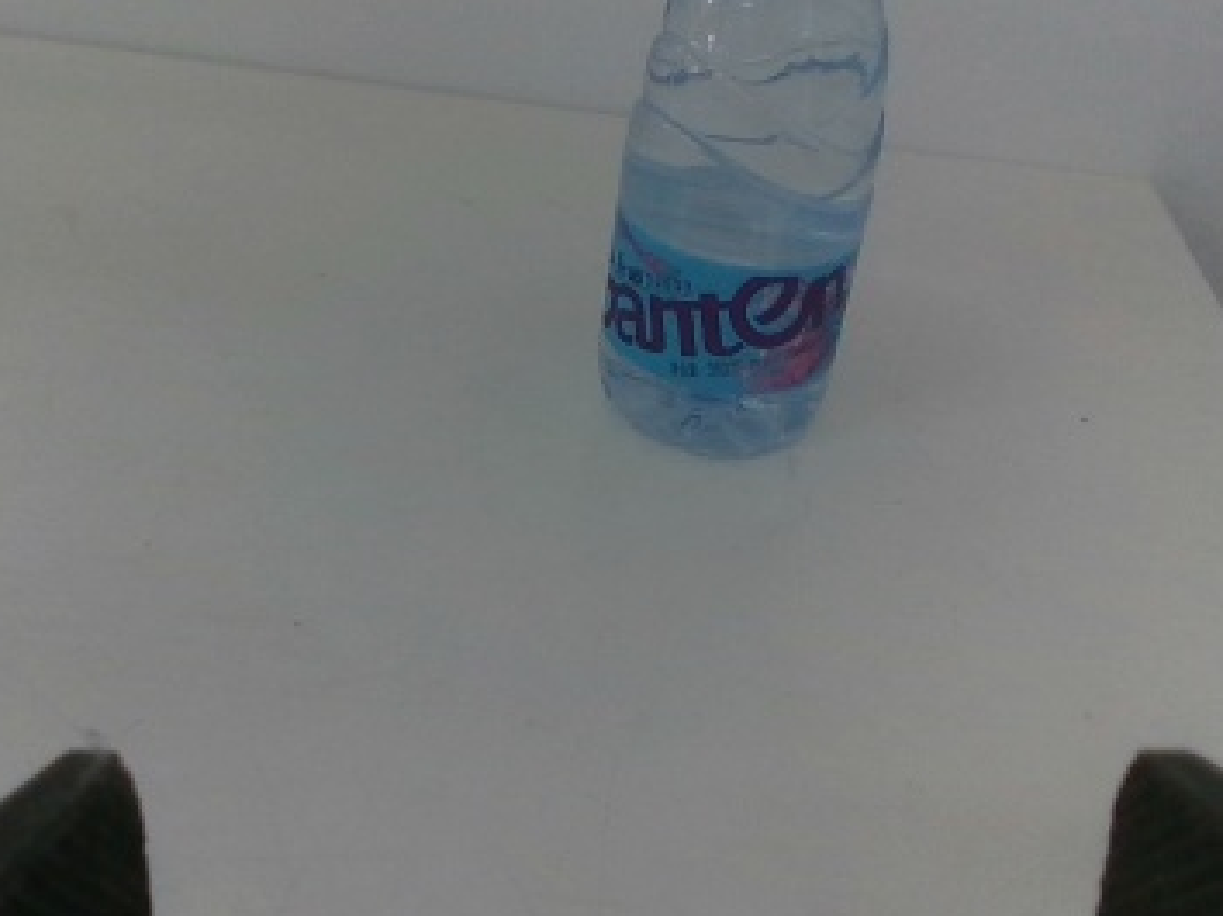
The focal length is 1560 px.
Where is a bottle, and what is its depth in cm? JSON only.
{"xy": [754, 129], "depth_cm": 38.4}
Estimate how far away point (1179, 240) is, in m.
0.589
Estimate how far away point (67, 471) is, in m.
0.392
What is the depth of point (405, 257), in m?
0.506
